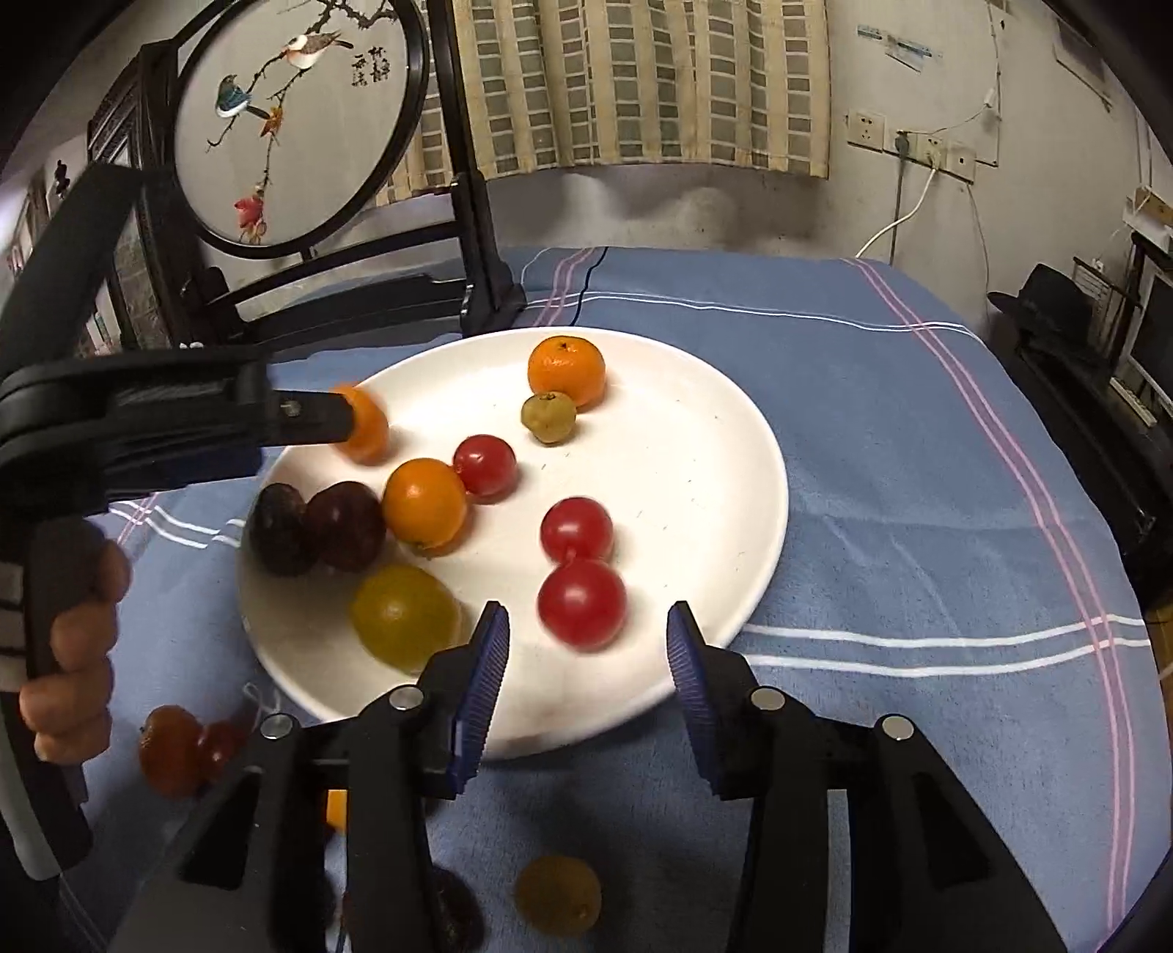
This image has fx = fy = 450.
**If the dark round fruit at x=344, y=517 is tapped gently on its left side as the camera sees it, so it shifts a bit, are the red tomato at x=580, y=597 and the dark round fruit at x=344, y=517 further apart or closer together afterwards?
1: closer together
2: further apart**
1: closer together

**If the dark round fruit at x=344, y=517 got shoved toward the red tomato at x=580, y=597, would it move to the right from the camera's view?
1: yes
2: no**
1: yes

